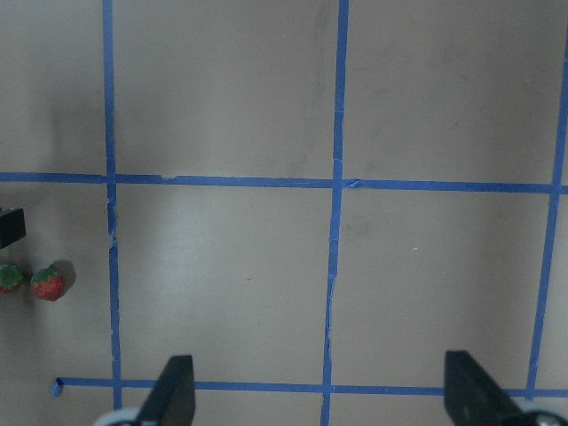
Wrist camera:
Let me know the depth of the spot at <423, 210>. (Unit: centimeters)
Maybe 44.7 cm.
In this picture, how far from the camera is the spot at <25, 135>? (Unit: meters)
It's about 0.436 m away.
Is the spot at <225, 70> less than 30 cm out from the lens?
no
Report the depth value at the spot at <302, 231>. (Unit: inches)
It's roughly 17.7 in from the lens.
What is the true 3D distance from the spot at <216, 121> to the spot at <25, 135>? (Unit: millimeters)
Somewhere around 205 mm.
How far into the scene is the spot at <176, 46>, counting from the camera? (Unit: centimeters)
Roughly 42.4 cm from the viewpoint.
